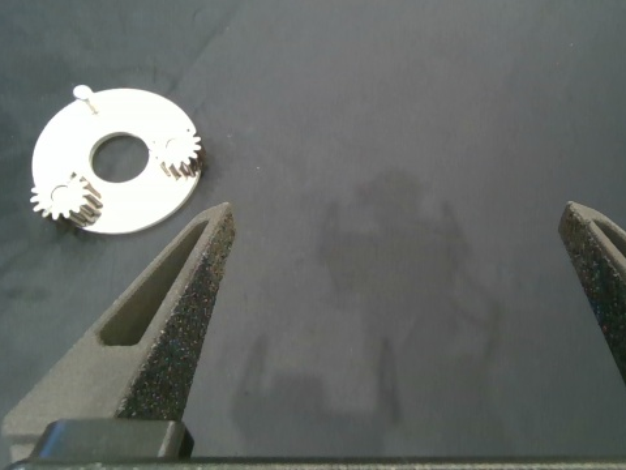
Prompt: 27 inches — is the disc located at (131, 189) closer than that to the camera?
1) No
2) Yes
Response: 2

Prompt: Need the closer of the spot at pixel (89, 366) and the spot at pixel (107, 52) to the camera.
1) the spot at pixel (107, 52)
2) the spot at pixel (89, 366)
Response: 2

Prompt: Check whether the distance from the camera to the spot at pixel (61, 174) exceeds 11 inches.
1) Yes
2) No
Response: 1

